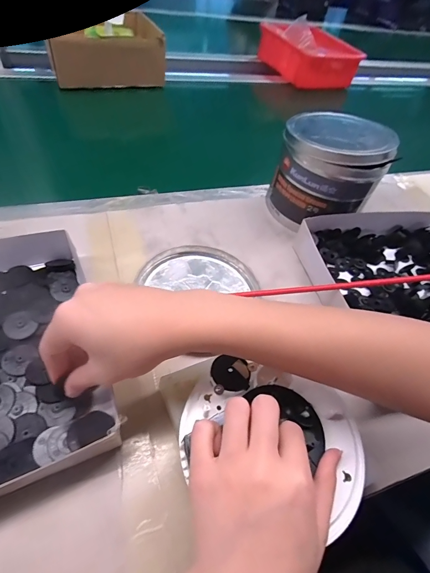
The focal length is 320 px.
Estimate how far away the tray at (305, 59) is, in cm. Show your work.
Opposite edges: (259, 25), (353, 77)
True size: about 27.4 cm
Size in the image = sqrt((353 - 259)^2 + (77 - 25)^2) = 107 px
Distance from the camera = focal length * true size / size in the image = 320 * 27.4 / 107 = 81.9 cm
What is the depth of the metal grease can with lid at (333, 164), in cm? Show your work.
Opposite edges: (279, 160), (396, 160)
True size: about 14.7 cm
Size in the image = 396 - 279 = 117 px
Distance from the camera = focal length * true size / size in the image = 320 * 14.7 / 117 = 40.2 cm
